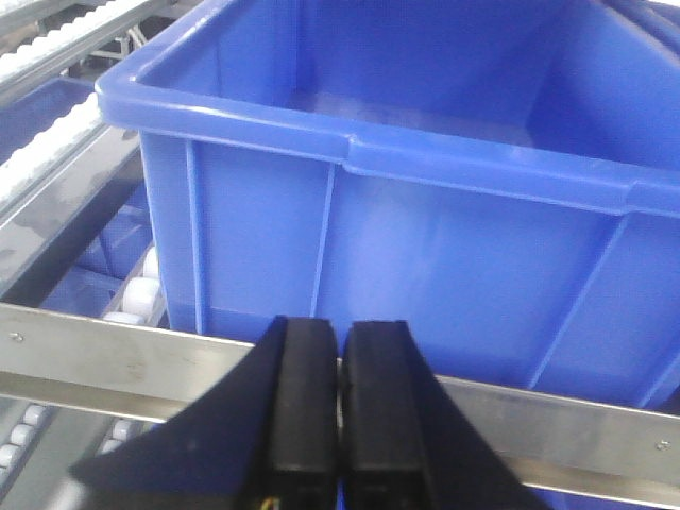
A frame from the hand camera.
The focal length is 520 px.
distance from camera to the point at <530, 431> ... 0.333 meters
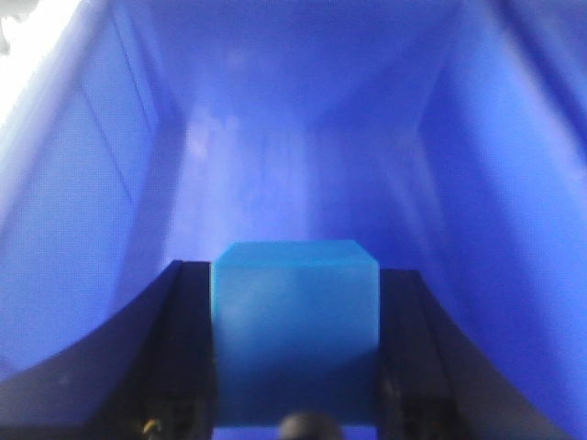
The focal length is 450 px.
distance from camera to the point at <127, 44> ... 0.429 meters
